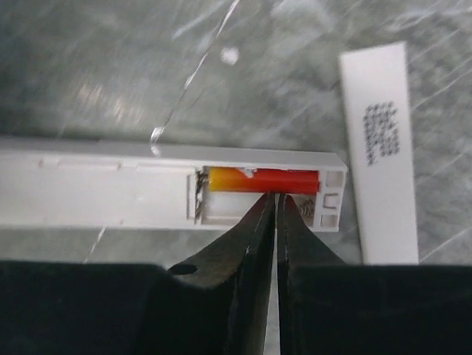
**Question:** fingers to the detached white back cover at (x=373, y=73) how far
I need it in centimetres.
**Answer:** The separation between the fingertips and the detached white back cover measures 6.8 cm.

**Question:** you're the gripper. is the red-orange battery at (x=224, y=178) less than 1 cm from your fingertips?
**Answer:** no

